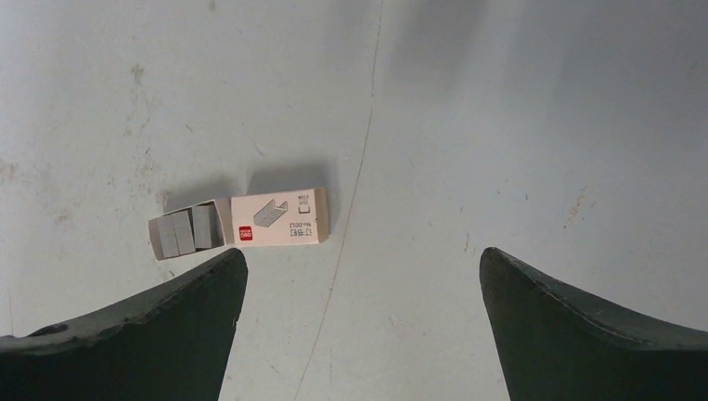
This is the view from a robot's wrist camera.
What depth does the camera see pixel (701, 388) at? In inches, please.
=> about 2.0 in
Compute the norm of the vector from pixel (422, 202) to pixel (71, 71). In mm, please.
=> about 269 mm
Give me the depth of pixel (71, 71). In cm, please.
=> about 29.1 cm
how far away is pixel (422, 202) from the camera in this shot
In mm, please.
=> about 218 mm
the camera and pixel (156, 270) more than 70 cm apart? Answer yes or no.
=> no
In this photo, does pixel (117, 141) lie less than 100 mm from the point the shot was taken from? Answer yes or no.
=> no
